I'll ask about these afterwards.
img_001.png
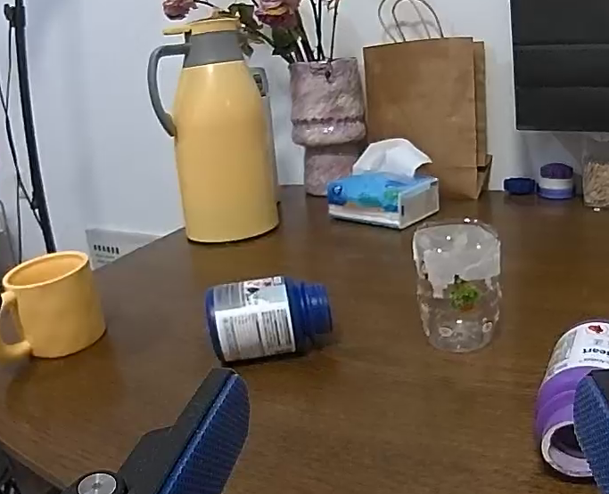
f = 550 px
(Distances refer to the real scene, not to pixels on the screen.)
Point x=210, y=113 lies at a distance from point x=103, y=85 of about 80.0 centimetres.
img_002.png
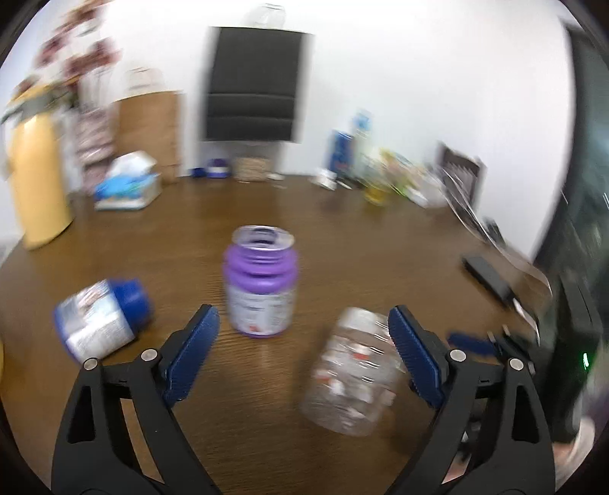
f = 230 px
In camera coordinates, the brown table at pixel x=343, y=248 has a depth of 39.9 centimetres.
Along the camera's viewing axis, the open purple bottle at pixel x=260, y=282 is 19.0 centimetres out.
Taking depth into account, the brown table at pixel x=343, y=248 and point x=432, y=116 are 91.1 centimetres apart.
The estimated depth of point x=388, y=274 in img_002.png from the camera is 34.9 centimetres.
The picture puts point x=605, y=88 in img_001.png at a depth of 64.4 centimetres.
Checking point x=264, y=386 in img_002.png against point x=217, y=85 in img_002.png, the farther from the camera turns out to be point x=217, y=85 in img_002.png.
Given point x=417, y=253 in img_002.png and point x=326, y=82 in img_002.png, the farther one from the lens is point x=326, y=82 in img_002.png.
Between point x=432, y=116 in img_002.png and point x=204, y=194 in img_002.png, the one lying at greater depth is point x=432, y=116 in img_002.png.
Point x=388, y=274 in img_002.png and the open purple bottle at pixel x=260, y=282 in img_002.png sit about 23.3 centimetres from each other.
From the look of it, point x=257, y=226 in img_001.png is 78.3 centimetres from the camera.
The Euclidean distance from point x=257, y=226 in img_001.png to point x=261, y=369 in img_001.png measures 36.8 centimetres.
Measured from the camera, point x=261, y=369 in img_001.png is 43.9 centimetres away.
